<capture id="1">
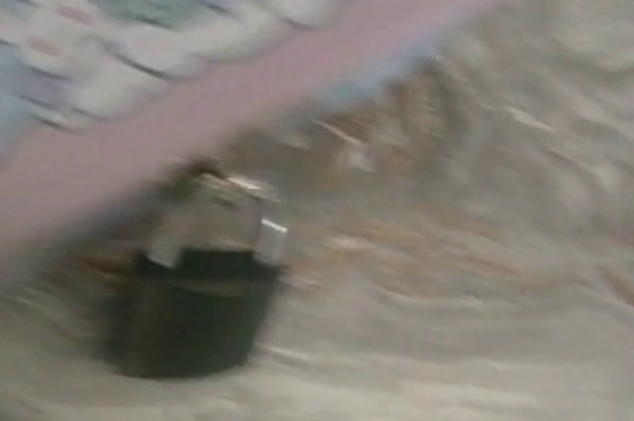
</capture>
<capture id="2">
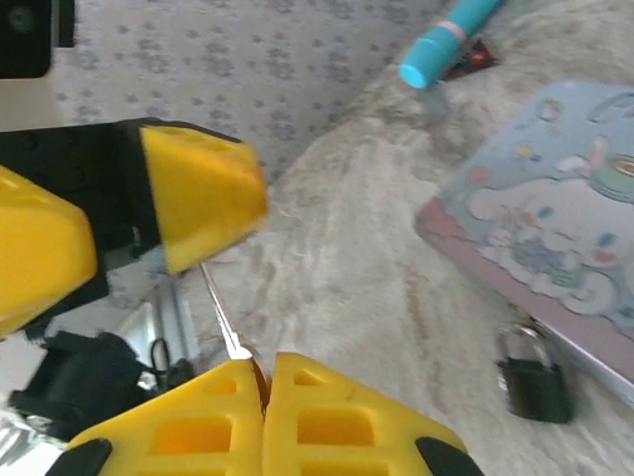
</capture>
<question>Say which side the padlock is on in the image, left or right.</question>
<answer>right</answer>
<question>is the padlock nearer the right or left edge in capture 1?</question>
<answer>left</answer>
